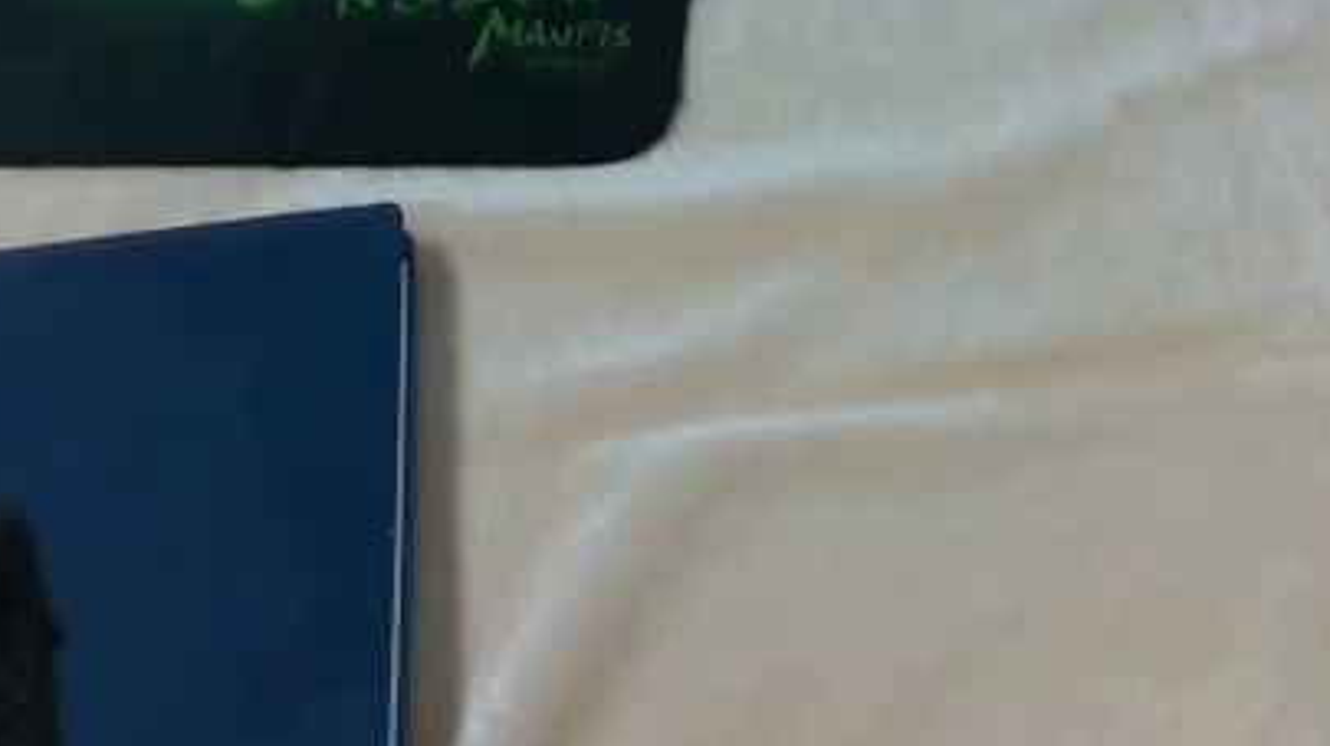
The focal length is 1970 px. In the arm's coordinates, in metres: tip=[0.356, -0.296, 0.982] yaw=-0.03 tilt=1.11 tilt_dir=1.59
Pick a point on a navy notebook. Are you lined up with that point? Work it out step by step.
Navy notebook: pixel (185, 402)
Spot straight below the gripper: below the image
Gap right in the image: about -0.149 m
Gap up in the image: about 0.187 m
Image right, in the arm's axes = (cos(yaw), sin(yaw)) = (cos(-0.03), sin(-0.03)) = (1.000, -0.030)
Image up, in the arm's axes = (-sin(yaw), cos(yaw)) = (0.030, 1.000)
Move = gap right * image right + gap up * image up = -0.149 * (1.000, -0.030) + 0.187 * (0.030, 1.000) = (-0.143, 0.191) m
New position = tip + move = (0.356, -0.296) + (-0.143, 0.191) = (0.213, -0.105) m
Length of the move = sqrt((-0.143)^2 + 0.191^2) = 0.239 m
Lined up (within 0.02 m)? 0.239 >= 0.02, so no
